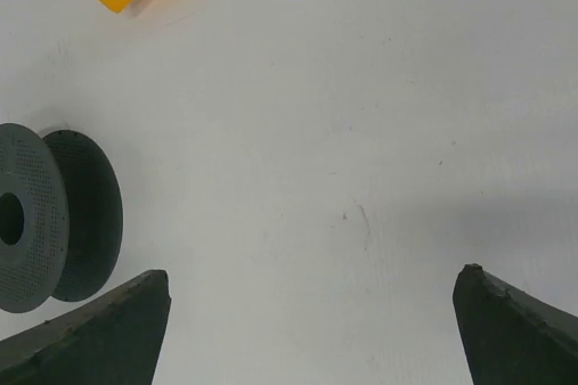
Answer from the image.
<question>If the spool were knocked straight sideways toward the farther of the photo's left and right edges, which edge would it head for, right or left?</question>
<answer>right</answer>
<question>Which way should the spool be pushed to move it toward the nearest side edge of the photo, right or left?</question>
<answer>left</answer>
